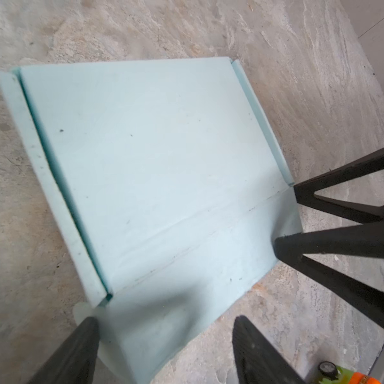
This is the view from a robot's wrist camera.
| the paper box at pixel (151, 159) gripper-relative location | left by 0.6 cm / up by 5.6 cm / forward by 5.0 cm |
